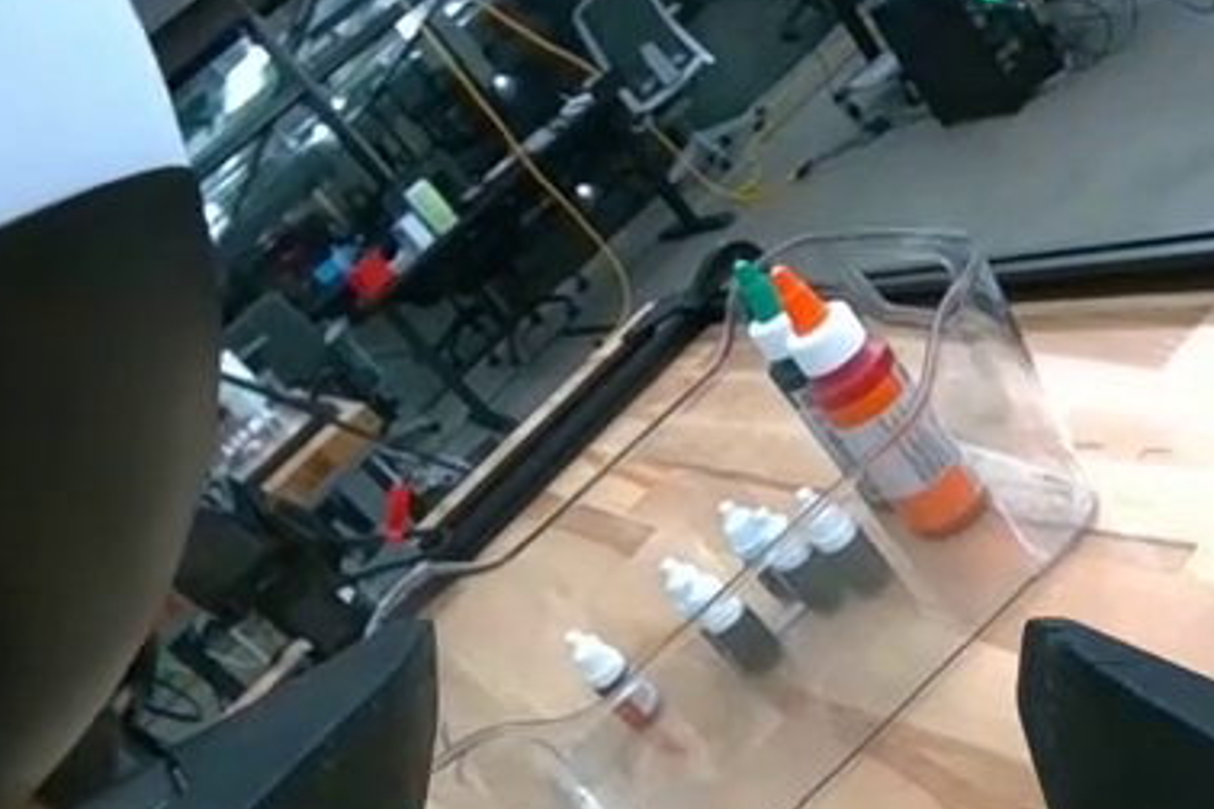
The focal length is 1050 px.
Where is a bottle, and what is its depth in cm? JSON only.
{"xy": [862, 390], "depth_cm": 38.1}
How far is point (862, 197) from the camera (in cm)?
380.2
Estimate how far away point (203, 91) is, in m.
3.982
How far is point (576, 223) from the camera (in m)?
4.810
